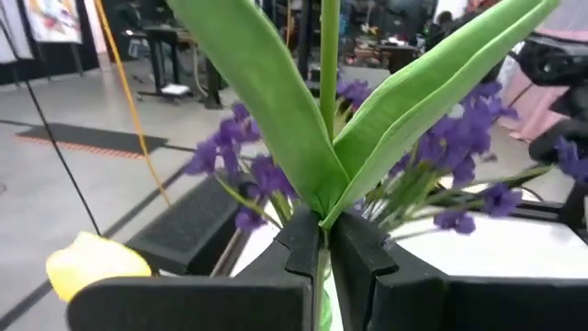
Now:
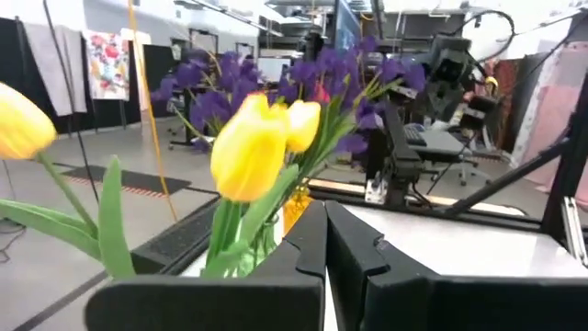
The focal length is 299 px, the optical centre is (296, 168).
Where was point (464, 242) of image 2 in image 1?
[489, 239]
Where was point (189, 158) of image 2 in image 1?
[162, 111]
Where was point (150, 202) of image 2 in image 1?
[126, 164]
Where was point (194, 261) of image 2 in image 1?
hidden
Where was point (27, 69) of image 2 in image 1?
out of view
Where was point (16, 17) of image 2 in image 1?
out of view
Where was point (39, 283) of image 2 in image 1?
[20, 263]
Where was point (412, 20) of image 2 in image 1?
out of view
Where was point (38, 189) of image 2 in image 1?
out of view
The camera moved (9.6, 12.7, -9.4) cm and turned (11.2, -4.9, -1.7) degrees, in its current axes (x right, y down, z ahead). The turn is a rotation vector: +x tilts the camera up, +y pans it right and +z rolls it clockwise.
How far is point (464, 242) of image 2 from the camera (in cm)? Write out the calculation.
Match in image 1: (489, 239)
Lens distortion: small
Corrected for the turn = (489, 239) rotated by (-11.2, 4.9, 1.7) degrees = (541, 319)
Shift in x = 541 − 464 = 77 px
Pixels from centre = 541 − 296 = 245 px
Depth = (focal length × move right − pixels from centre × move ahead) / shift = (299 × 9.6 − 245 × (-9.4)) / 77 = (2870.4 − (-2303)) / 77 = 5173.4 / 77 = 67.2 cm
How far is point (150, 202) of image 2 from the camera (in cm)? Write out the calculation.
Match in image 1: (126, 164)
Lens distortion: small
Corrected for the turn = (126, 164) rotated by (-11.2, 4.9, 1.7) degrees = (156, 217)
Shift in y = 217 − 202 = 15 px
Pixels from centre = 217 − 168 = 49 px
Depth = (focal length × move down − pixels from centre × move ahead) / shift = (299 × 12.7 − 49 × (-9.4)) / 15 = (3797.3 − (-460.6)) / 15 = 4257.9 / 15 = 283.9 cm
